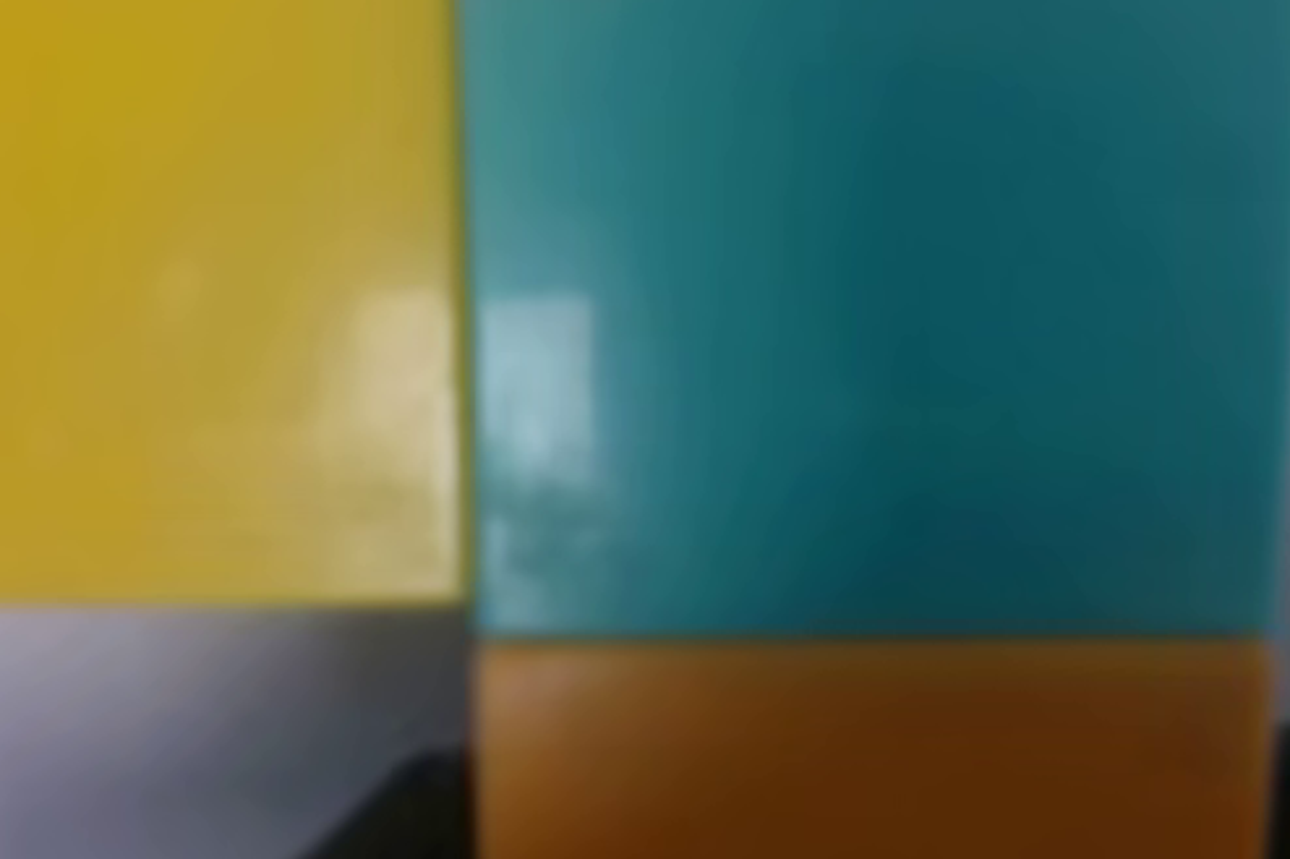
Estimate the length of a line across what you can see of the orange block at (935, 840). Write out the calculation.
Actual size: about 4.6 cm
Endpoints: (479, 840), (1262, 840)
Size in pixels = 1262 - 479 = 783 px
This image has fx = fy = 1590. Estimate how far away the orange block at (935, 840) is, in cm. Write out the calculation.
Distance from the camera = focal length * actual size / size in pixels = 1590 * 4.6 / 783 = 9.3 cm
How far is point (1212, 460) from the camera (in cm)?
8.8
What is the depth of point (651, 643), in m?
0.092
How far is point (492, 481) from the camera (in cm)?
8.9
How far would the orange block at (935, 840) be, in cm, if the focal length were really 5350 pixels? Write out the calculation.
Distance from the camera = focal length * actual size / size in pixels = 5350 * 4.6 / 783 = 31.4 cm
